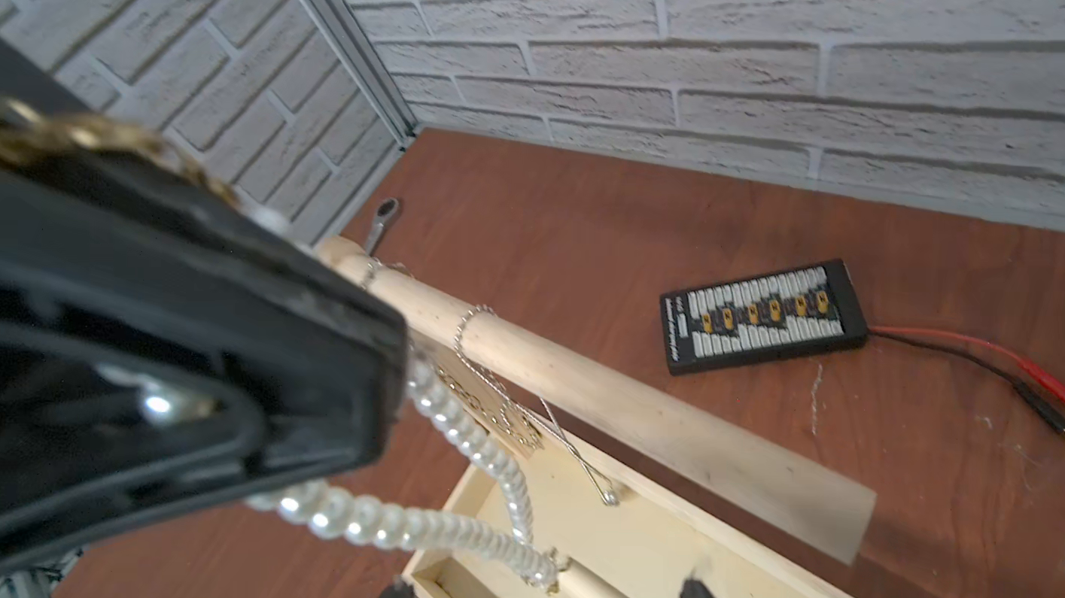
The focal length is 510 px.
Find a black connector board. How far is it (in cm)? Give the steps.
Pixel: (789, 313)
Opposite edges: (754, 276), (770, 360)
Size in the image = √((770 − 754)² + (360 − 276)²) = 86 px
Actual size ≈ 6.8 cm
Depth = focal length × actual size ÷ size in the image = 510 × 6.8 ÷ 86 = 40.3 cm
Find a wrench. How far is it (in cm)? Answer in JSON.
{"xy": [387, 210], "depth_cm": 66.5}
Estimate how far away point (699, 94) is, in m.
0.46
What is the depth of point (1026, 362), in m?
0.32
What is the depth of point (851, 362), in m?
0.37
